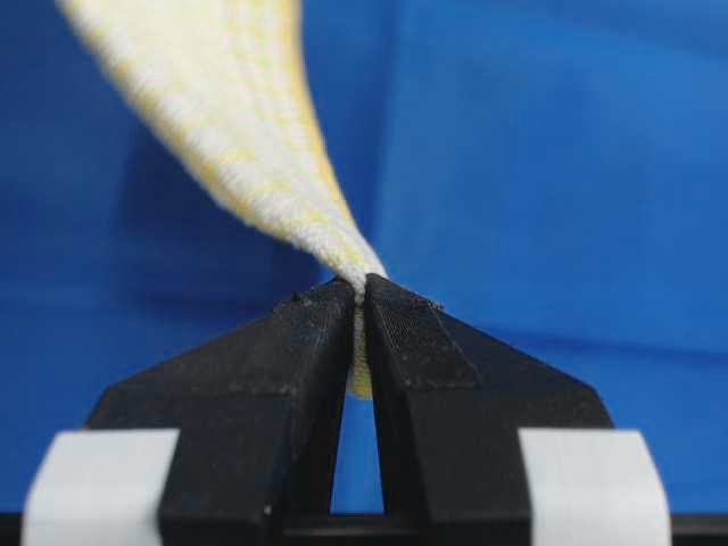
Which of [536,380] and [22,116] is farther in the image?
[22,116]

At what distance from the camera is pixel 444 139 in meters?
0.328

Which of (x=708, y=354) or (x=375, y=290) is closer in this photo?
(x=375, y=290)

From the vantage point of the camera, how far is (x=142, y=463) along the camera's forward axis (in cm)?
7.5

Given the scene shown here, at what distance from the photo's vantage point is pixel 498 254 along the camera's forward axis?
12.96 inches

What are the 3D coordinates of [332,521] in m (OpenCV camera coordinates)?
(-0.002, 0.028, 0.080)

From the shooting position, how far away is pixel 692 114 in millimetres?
354

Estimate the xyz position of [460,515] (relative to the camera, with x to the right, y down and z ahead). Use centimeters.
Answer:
(1.1, 2.5, 7.3)

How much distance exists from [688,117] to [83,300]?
0.967 ft

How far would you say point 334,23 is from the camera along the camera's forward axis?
12.71 inches

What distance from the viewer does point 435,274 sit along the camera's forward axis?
32.1cm

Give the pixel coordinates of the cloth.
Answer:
(246, 137)

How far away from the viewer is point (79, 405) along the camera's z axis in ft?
0.957

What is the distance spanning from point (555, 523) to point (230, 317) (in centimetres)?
24.3

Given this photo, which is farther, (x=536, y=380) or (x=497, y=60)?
(x=497, y=60)

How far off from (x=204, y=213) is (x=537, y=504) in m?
0.255

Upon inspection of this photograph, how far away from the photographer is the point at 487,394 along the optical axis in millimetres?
92

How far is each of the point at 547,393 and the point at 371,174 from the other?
0.775ft
